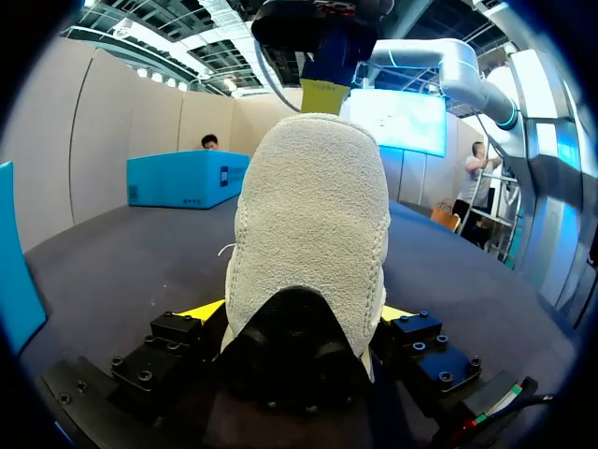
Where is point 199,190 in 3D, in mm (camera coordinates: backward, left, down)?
(-417, 229, -90)

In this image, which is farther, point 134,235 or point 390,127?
point 390,127

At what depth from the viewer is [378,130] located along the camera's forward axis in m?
1.72

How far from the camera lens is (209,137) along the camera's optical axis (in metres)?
2.11

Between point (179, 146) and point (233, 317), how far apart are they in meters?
2.68

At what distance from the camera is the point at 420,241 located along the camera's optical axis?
1.078 ft

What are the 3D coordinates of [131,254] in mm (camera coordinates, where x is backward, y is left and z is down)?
(-191, 219, 34)

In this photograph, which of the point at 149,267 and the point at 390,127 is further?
the point at 390,127

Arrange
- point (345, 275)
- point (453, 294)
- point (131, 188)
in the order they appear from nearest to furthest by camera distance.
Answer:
point (345, 275) → point (453, 294) → point (131, 188)

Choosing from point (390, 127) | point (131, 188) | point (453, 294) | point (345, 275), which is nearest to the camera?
point (345, 275)

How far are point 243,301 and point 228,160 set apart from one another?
1.766 feet

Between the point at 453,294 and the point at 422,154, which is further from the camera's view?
the point at 422,154

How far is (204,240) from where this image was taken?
0.26 meters

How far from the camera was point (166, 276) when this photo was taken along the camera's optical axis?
16.7cm

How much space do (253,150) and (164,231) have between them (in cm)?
240.5

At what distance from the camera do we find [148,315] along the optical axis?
0.365 feet

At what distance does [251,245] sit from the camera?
0.200 ft

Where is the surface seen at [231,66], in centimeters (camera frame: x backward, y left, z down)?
(-332.3, 157.3, -385.2)

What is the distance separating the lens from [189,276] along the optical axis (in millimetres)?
175

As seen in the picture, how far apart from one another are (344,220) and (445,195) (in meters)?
2.52

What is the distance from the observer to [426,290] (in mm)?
177

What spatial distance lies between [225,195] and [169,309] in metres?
0.45

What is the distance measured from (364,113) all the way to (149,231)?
7.029ft
